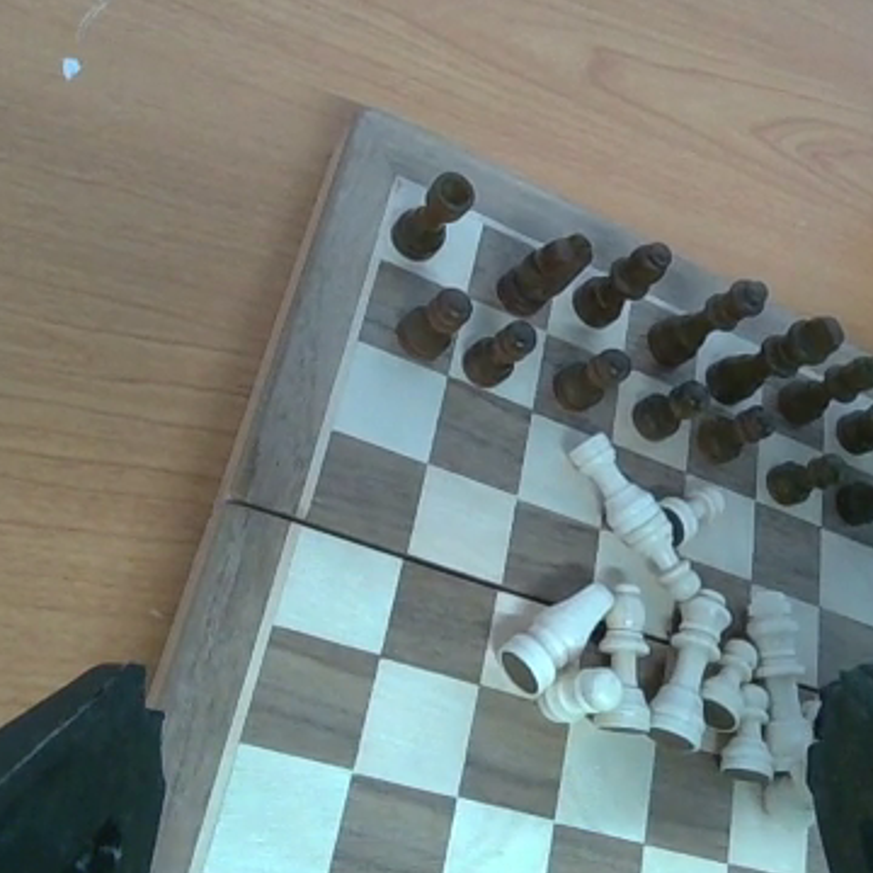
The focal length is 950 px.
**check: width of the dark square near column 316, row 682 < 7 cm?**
Yes

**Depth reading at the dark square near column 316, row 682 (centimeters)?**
Around 24.6 cm

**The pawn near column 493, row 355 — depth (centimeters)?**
Around 28.9 cm

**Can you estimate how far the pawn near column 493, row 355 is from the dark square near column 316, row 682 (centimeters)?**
Around 10.7 cm

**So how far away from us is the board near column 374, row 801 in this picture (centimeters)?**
Around 24.3 cm

